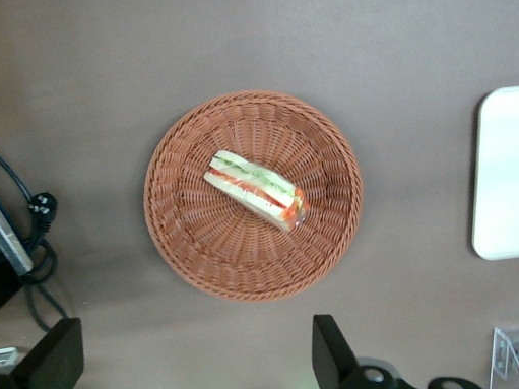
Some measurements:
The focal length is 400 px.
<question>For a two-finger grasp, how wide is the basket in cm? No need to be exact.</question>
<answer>~29 centimeters</answer>
